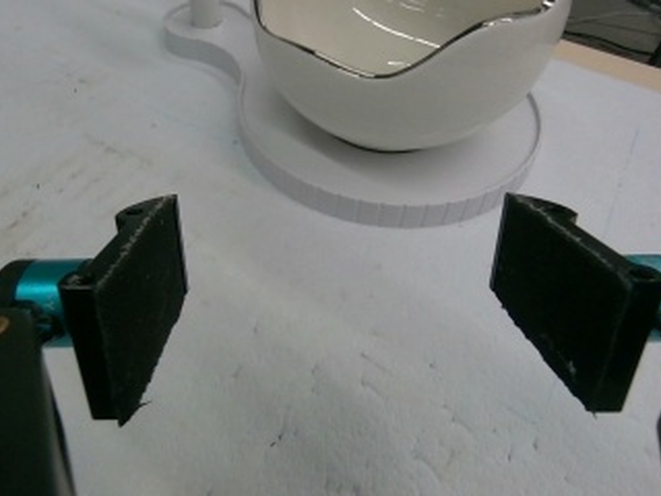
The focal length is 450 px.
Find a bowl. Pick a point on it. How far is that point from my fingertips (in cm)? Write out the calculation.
Where the fingertips would meet: pixel (338, 273), depth ≈ 11.2 cm
Bowl: pixel (362, 85), depth ≈ 16.9 cm
Forward = object depth - fingertip depth = 16.9 - 11.2 = 5.7 cm
Right of the fingertips ≈ 1.4 cm
Down from the fingertips ≈ -6.7 cm
Straight-line distance = √(forward² + right² + down²) = √(5.7² + 1.4² + (-6.7)²) = 8.9 cm
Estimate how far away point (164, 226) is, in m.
0.10
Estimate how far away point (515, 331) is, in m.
0.18
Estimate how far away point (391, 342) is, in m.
0.18
